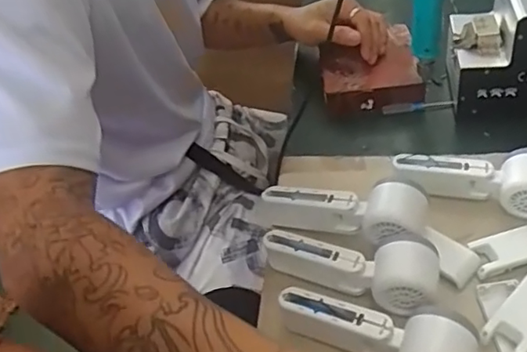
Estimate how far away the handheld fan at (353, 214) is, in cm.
56.6
